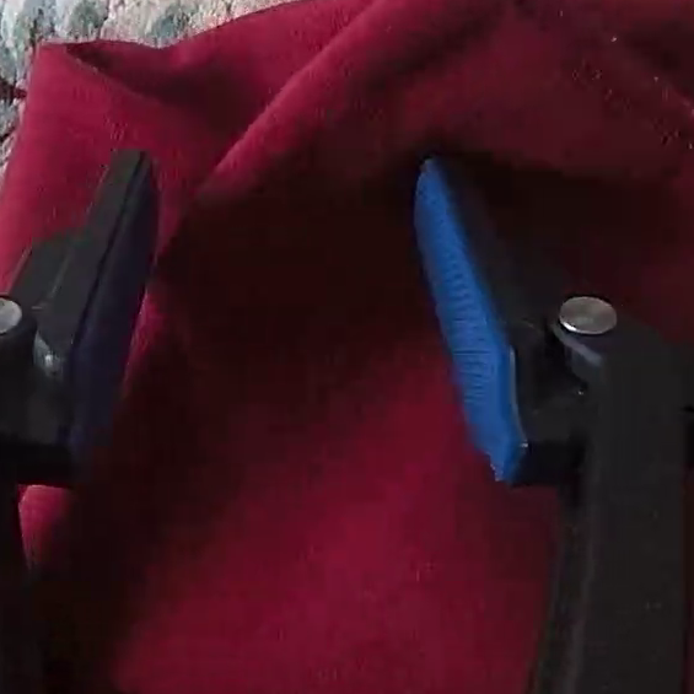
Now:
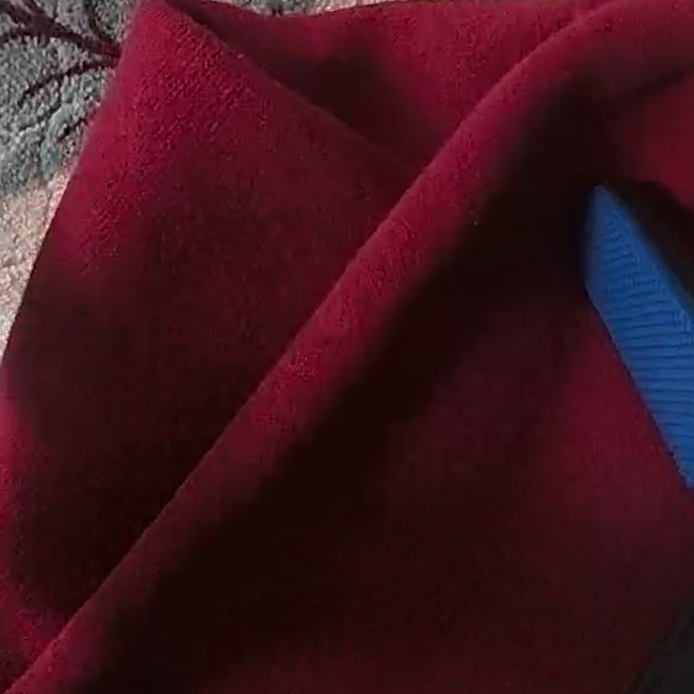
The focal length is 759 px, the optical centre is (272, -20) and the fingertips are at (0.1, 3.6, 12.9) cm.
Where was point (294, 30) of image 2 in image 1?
[162, 53]
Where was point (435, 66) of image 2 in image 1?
[269, 68]
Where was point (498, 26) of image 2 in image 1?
[316, 25]
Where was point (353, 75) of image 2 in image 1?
[208, 85]
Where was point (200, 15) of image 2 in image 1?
[88, 55]
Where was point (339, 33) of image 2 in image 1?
[197, 51]
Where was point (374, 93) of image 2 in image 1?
[219, 88]
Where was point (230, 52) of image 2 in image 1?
[106, 81]
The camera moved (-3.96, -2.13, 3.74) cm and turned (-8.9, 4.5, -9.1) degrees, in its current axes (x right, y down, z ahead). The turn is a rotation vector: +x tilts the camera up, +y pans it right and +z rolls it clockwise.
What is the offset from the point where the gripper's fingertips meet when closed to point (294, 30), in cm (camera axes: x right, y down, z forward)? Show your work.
Same point in image 1: (162, 53)
Lens distortion: small
Corrected for the turn = (162, 53) rotated by (8.9, -4.5, 9.1) degrees = (100, -88)
Disparity in x = 100 - 294 = -194 px
Pixels from centre = 100 - 272 = -172 px
Depth = (focal length * move right - pixels from centre * move ahead) / disparity = (759 * (-3.96) - (-172) * 3.74) / (-194) = (-3005.64 - (-643.28)) / (-194) = -2362.36 / (-194) = 12.2 cm
Right of the camera = (x - centre x) * depth / focal length = (294 - 272) * 12.2 / 759 = 0.4 cm
Down from the camera = (y - centre y) * depth / focal length = (30 - (-20)) * 12.2 / 759 = 0.8 cm
Offset = (right, down, depth) - fingertips = (0.4, 0.8, 12.2) - (0.1, 3.6, 12.9) = (0.3, -2.8, -0.7) cm
Would the fingertips close on that exact spot? no
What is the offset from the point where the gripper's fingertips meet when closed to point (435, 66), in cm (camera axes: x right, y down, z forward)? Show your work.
Same point in image 1: (269, 68)
Lens distortion: small
Corrected for the turn = (269, 68) rotated by (8.9, -4.5, 9.1) degrees = (205, -56)
Disparity in x = 205 - 435 = -230 px
Pixels from centre = 205 - 272 = -67 px
Depth = (focal length * move right - pixels from centre * move ahead) / disparity = (759 * (-3.96) - (-67) * 3.74) / (-230) = (-3005.64 - (-250.58)) / (-230) = -2755.06 / (-230) = 12.0 cm
Right of the camera = (x - centre x) * depth / focal length = (435 - 272) * 12.0 / 759 = 2.6 cm
Down from the camera = (y - centre y) * depth / focal length = (66 - (-20)) * 12.0 / 759 = 1.4 cm
Offset = (right, down, depth) - fingertips = (2.6, 1.4, 12.0) - (0.1, 3.6, 12.9) = (2.5, -2.2, -0.9) cm
Would the fingertips close on that exact spot? no
